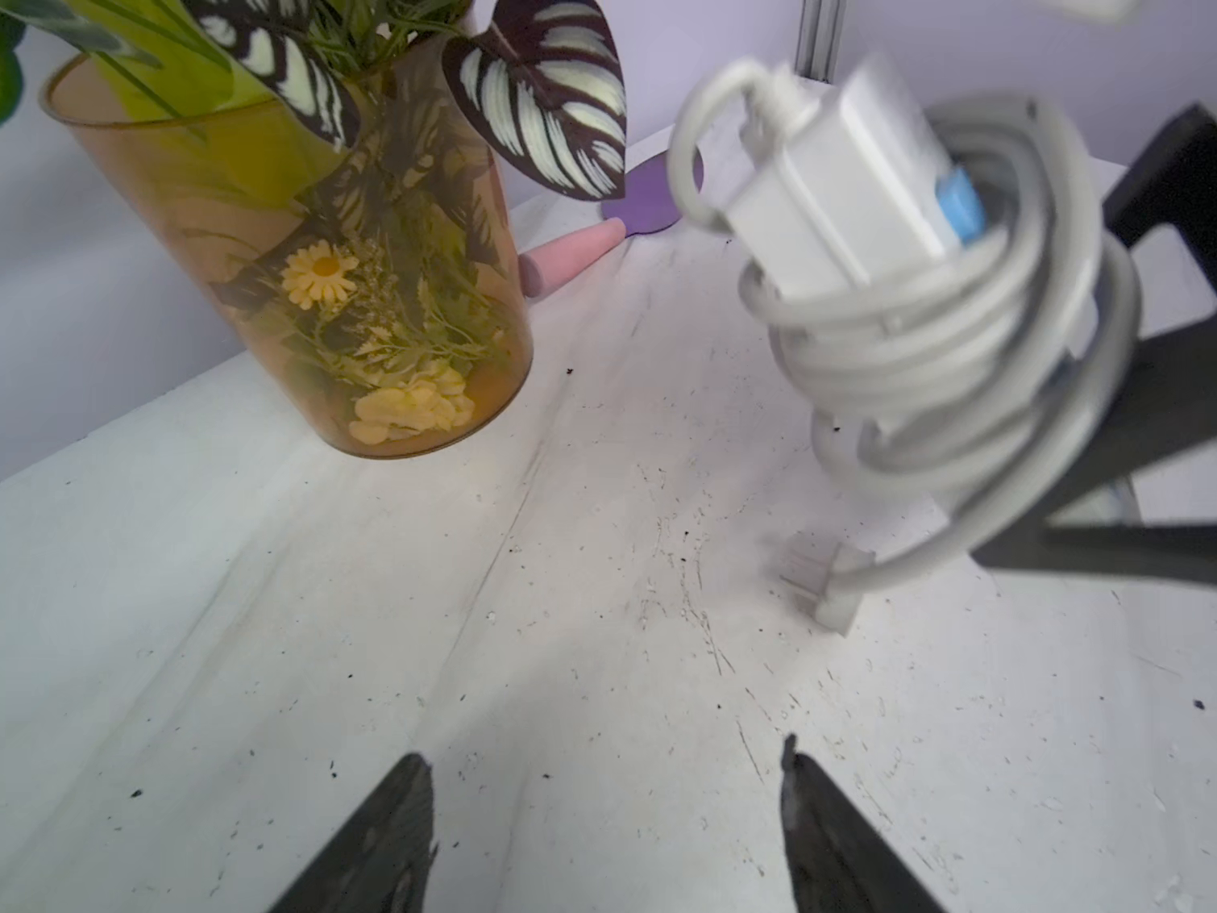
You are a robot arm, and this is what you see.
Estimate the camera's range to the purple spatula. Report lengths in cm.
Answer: 37.1 centimeters.
